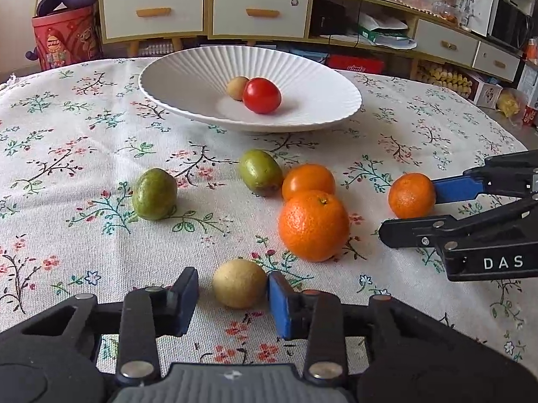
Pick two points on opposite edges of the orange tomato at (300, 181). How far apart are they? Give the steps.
Real size ≈ 3.5 cm
Edges: (282, 184), (334, 177)
Size in the image = √((334 - 282)² + (184 - 177)²) = 52 px
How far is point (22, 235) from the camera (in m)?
0.175
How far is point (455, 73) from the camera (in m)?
1.281
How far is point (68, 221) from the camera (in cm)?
18.6
